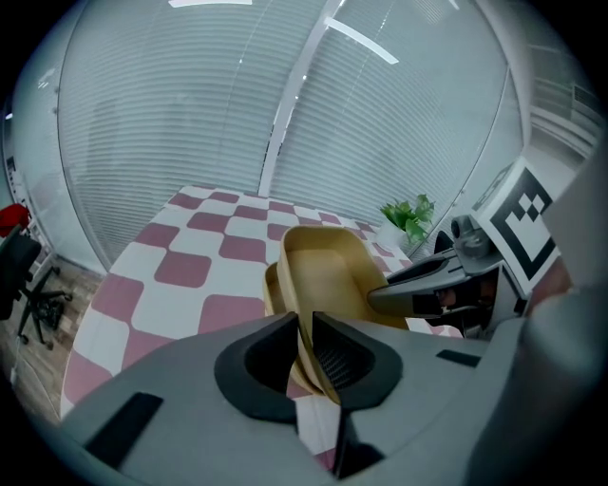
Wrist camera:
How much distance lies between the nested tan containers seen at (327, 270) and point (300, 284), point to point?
~4.2 cm
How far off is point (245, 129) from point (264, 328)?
~49.1 cm
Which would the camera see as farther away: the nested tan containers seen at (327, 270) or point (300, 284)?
the nested tan containers seen at (327, 270)
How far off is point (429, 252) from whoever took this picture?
~93.2 cm
